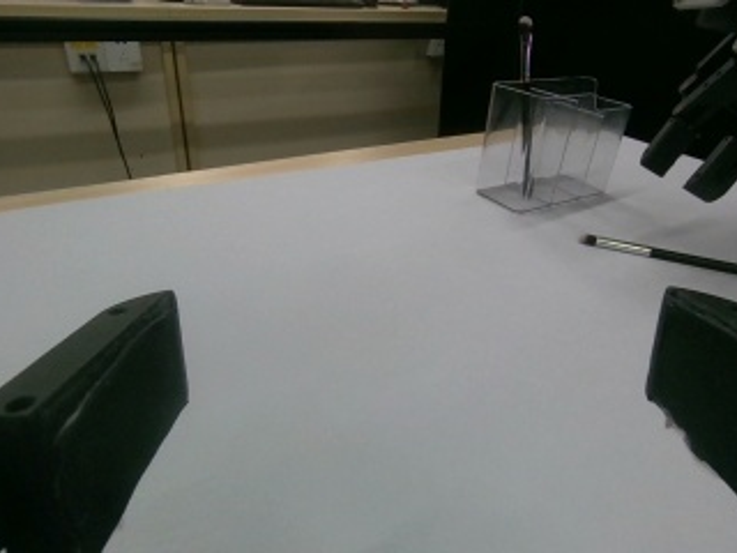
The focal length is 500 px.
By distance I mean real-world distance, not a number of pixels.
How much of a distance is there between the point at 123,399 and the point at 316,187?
1.343ft

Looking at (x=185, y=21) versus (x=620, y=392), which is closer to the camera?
(x=620, y=392)

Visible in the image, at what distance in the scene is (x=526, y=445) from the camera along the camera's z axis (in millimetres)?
221

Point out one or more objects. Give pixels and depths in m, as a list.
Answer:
- brush (689, 261): 0.375 m
- holder (558, 141): 0.420 m

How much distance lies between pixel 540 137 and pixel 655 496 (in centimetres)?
29.0

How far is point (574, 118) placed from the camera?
0.41 m

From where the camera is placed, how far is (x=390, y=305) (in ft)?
1.01

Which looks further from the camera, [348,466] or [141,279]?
[141,279]

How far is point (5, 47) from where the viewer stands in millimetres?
1154

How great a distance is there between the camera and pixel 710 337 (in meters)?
0.08

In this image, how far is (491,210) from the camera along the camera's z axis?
442mm

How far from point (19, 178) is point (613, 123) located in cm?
141.5

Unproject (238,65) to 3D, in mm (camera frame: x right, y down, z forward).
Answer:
(-388, -628, 1483)

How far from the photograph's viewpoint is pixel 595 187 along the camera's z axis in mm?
482

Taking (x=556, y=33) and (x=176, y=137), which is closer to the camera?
(x=556, y=33)

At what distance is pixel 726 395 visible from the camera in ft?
0.26

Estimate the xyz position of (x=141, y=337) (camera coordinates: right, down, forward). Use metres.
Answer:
(-0.034, 0.009, 0.075)

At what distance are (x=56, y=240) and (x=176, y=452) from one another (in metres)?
0.23
